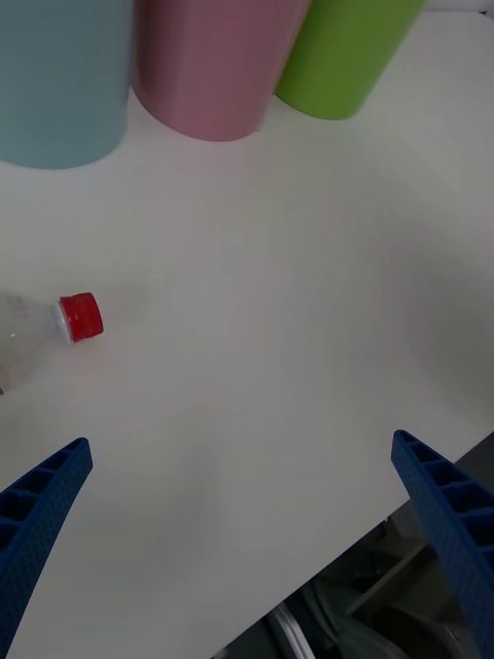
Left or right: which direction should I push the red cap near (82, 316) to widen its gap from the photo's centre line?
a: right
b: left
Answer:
b
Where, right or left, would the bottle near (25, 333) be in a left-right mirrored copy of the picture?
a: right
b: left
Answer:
a
